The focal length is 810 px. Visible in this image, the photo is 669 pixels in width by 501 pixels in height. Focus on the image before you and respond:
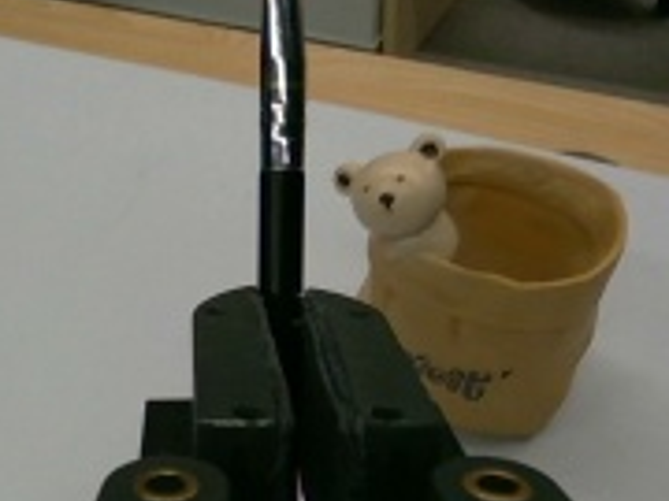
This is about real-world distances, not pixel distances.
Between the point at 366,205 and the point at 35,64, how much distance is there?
13.83 inches

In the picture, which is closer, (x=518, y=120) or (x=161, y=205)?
(x=161, y=205)

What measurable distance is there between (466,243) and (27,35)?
0.424 metres

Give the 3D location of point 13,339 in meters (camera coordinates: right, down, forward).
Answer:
(-0.137, 0.038, 0.327)

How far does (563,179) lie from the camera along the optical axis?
11.17 inches

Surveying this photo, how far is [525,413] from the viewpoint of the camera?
278 millimetres

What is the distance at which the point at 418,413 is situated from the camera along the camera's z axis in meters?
0.079

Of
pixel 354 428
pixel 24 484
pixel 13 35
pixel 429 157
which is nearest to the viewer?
pixel 354 428

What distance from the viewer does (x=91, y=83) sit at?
1.611 ft

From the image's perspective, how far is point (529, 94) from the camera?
0.500 metres

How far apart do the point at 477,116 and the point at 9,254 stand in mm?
272

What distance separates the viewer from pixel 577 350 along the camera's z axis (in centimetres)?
27.1

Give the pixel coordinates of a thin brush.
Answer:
(280, 87)

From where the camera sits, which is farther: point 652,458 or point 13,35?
point 13,35

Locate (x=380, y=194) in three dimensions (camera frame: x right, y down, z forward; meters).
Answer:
(0.012, -0.016, 0.241)

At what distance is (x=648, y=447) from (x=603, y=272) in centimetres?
8.0

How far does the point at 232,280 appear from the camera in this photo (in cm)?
35.4

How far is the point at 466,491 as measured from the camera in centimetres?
7.2
